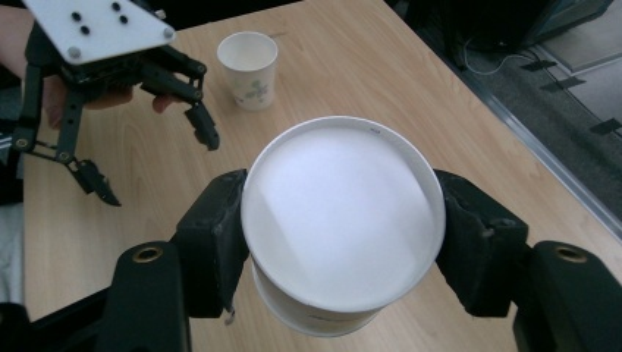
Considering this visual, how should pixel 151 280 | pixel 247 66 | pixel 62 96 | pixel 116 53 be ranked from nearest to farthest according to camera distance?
pixel 151 280 → pixel 116 53 → pixel 62 96 → pixel 247 66

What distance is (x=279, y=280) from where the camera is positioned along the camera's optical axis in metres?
0.078

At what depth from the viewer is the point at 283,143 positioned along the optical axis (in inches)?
3.66

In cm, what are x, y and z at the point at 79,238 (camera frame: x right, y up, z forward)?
(-24.9, -6.8, 34.1)

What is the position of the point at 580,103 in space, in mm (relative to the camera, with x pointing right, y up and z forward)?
(1178, 315, 1381)

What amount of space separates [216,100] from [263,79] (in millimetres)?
95

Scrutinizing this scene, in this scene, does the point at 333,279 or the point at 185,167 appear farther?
the point at 185,167

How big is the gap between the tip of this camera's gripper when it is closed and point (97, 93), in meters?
0.205

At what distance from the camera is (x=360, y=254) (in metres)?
0.082

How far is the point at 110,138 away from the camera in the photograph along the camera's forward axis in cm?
40.9

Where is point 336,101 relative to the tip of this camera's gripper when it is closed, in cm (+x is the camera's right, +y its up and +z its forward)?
(2.9, 11.1, 34.0)

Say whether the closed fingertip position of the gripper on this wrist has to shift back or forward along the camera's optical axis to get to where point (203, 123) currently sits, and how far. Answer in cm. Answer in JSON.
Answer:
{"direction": "forward", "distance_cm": 15.3}

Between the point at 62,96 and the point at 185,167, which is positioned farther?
the point at 185,167

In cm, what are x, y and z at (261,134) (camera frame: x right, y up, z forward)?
(-6.4, 5.4, 42.0)

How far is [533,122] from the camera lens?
4.311 feet

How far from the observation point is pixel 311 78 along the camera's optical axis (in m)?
0.476

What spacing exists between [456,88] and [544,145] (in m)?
1.055

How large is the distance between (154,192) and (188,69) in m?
0.173

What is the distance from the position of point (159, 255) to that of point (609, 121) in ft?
5.997

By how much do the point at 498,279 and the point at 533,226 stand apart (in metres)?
0.365

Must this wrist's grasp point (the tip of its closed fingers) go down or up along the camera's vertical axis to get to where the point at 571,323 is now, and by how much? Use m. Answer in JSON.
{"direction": "down", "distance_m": 0.017}

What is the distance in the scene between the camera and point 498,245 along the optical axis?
69mm

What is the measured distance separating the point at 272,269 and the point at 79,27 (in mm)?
193

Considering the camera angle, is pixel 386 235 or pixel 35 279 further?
pixel 35 279

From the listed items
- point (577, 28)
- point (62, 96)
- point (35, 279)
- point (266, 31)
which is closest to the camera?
point (62, 96)

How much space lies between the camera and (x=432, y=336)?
0.995 ft

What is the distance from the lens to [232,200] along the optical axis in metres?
0.081
